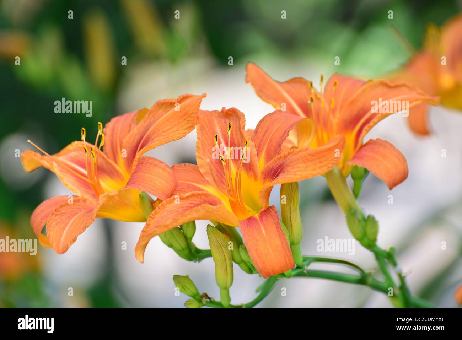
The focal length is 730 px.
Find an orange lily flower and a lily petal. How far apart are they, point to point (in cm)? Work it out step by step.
Orange lily flower: pixel (242, 181), depth ≈ 38.8 cm
Lily petal: pixel (182, 215), depth ≈ 34.0 cm
Offset in the image plane ≈ 3.2 cm
Depth offset = 38.8 - 34.0 = 4.8 cm
Total distance = sqrt(offset in the image plane^2 + depth offset^2) = sqrt(3.2^2 + 4.8^2) = 5.8 cm
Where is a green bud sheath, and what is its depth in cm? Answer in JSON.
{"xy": [221, 257], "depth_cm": 38.7}
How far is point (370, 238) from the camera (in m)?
0.420
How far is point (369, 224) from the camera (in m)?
0.418
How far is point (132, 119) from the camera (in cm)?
40.8
